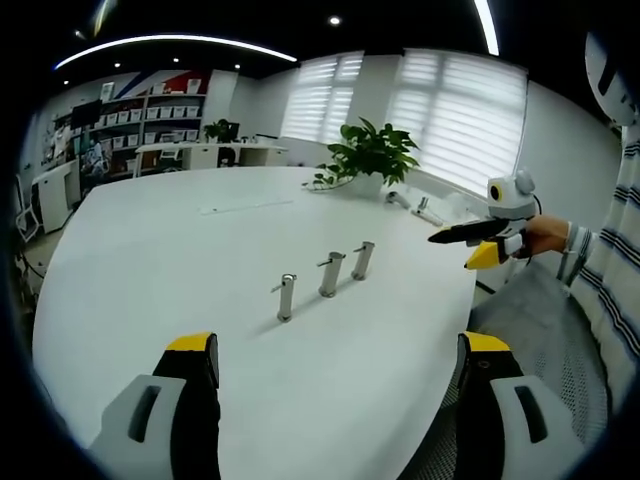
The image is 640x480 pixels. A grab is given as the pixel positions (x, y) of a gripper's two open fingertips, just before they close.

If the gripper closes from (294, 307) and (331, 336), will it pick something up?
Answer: No

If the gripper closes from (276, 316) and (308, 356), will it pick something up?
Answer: No

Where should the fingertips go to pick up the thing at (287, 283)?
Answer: [[273, 283], [294, 316]]

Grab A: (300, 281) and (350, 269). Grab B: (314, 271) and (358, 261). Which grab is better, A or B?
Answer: A

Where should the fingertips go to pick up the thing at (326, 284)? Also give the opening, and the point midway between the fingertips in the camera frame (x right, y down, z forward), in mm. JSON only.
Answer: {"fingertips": [[307, 268], [353, 281]], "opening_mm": 66, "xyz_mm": [-6, 42, 290]}

